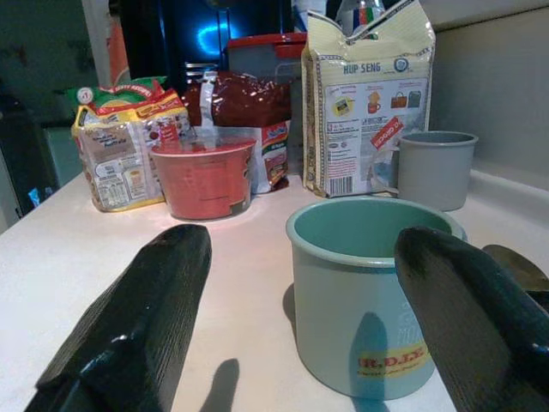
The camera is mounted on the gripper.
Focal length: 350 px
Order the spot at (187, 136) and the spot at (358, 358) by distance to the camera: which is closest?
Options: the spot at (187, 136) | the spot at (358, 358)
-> the spot at (358, 358)
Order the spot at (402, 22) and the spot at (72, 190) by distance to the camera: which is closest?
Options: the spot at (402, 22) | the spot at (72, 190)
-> the spot at (402, 22)
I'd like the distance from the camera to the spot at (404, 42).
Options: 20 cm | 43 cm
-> 43 cm
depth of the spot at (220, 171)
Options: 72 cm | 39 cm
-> 39 cm
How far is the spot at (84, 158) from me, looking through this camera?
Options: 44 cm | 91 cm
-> 44 cm
